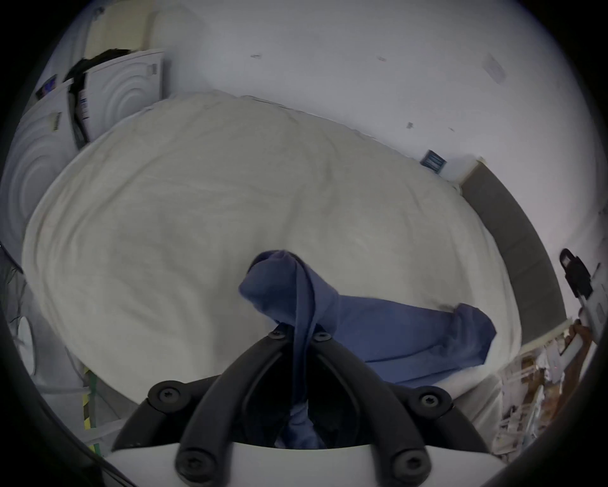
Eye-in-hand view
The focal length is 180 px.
**Question:** Tell me the distance from the viewpoint to the spot at pixel (427, 258). Give it in inches. Round it. Leave out the unit.
**Answer:** 15

**Question:** Which of the spot at pixel (303, 118) and the spot at pixel (237, 367) is at the greater distance from the camera?
**Answer:** spot at pixel (303, 118)

**Question:** Check whether the distance from the camera to the spot at pixel (220, 167) is below 9.1 in.
**Answer:** no

**Question:** The spot at pixel (350, 136) vs the spot at pixel (281, 360), which is nearer the lens?
**Answer:** spot at pixel (281, 360)

**Question:** Along the viewing direction, how far away is the spot at pixel (188, 240)? Give it in inches. Round it. Leave out the unit.
**Answer:** 9

